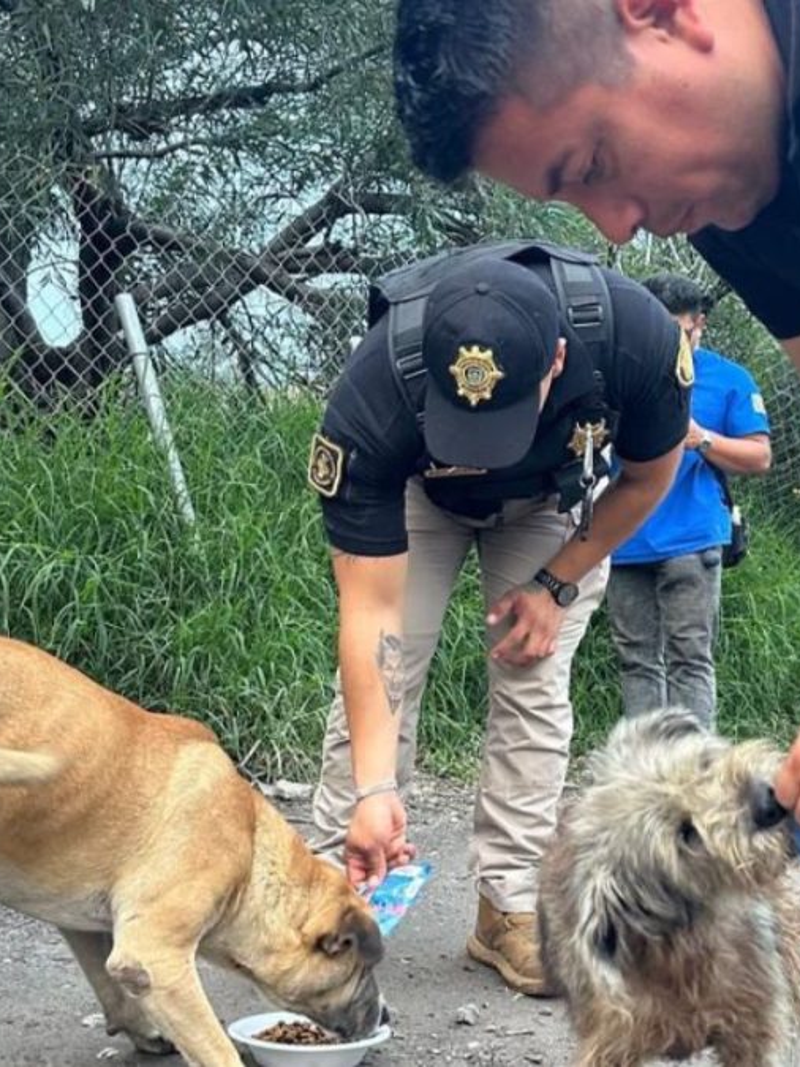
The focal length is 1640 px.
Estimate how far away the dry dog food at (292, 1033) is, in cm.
387.7
